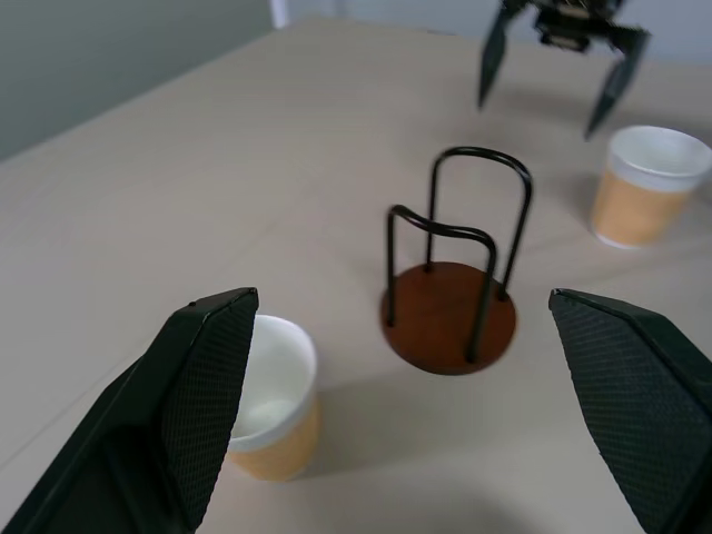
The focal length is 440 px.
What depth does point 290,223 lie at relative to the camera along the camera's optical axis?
45.8cm

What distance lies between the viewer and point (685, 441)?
62 millimetres

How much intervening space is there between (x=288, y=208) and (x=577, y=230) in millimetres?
289

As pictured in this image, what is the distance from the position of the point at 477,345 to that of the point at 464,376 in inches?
1.18

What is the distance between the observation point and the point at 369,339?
1.143 feet

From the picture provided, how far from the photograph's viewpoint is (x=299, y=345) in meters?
0.243

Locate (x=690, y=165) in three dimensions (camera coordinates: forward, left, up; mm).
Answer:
(352, -269, 84)

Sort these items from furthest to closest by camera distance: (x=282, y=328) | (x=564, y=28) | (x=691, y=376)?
1. (x=564, y=28)
2. (x=282, y=328)
3. (x=691, y=376)

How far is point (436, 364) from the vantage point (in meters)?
0.317

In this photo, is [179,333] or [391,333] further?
[391,333]

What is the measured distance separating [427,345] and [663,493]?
0.263m

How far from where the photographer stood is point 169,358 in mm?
66

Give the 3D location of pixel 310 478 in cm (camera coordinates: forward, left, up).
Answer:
(27.8, 2.9, -13.3)

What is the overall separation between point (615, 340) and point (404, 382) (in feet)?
0.829

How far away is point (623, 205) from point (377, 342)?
236 mm

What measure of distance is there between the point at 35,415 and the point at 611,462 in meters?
0.389

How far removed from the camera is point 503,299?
0.347 m

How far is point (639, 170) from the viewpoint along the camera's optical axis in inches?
13.36

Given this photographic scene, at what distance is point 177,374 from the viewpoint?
0.209 feet

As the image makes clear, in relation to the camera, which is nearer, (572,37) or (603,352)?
(603,352)

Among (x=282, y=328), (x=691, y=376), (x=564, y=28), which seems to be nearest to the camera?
(x=691, y=376)

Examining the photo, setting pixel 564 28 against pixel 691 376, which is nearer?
pixel 691 376

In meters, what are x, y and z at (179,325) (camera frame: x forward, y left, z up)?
(0.075, 0.030, -0.010)
